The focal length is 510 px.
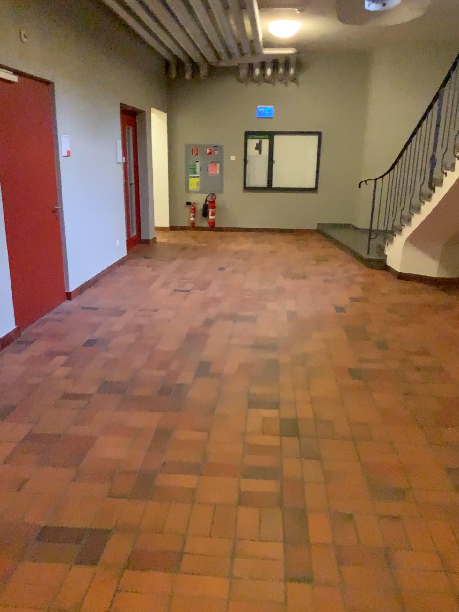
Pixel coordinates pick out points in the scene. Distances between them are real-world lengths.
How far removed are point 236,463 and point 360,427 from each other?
0.81 meters

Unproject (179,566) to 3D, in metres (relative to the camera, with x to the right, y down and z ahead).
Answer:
(-0.19, 1.02, 1.93)

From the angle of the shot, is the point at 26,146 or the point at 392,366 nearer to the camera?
the point at 392,366

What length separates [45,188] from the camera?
15.7ft

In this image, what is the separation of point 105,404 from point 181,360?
829 millimetres

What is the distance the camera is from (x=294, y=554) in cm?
200

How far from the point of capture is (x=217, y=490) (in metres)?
2.38

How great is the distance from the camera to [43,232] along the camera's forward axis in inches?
188

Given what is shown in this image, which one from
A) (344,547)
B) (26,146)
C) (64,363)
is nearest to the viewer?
(344,547)

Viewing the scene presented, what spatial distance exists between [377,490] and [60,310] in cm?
359

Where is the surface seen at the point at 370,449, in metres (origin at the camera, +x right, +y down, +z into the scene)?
(0.76, 0.80, 2.72)

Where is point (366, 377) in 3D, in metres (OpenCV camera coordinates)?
(0.97, 0.56, 3.59)

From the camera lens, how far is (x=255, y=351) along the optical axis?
4.08 metres

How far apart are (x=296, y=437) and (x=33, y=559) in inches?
57.2

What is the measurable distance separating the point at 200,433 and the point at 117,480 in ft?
1.96

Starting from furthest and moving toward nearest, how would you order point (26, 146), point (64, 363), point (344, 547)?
point (26, 146) → point (64, 363) → point (344, 547)

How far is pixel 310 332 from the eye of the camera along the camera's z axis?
4512 mm

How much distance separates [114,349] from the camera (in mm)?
4078

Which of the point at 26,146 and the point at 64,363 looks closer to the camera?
the point at 64,363

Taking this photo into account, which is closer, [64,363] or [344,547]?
[344,547]

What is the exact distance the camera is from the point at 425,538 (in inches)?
82.3

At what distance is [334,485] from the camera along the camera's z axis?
2418mm

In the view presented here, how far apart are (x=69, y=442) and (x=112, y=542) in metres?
0.83
